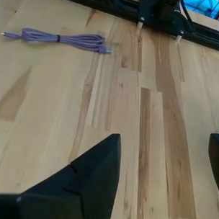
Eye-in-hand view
camera range to the point at (x=152, y=122) (cm) = 39.2
camera depth of the point at (x=31, y=156) (cm) = 31.4
shallower of the point at (x=45, y=89) and the point at (x=39, y=22) = point at (x=45, y=89)
viewer distance to the point at (x=117, y=130) (cm) = 36.7
the point at (x=101, y=137) z-depth (cm) = 35.4
depth to the point at (x=101, y=184) (cm) = 7.6
dist the point at (x=101, y=184) to the point at (x=39, y=22) (cm) = 46.3
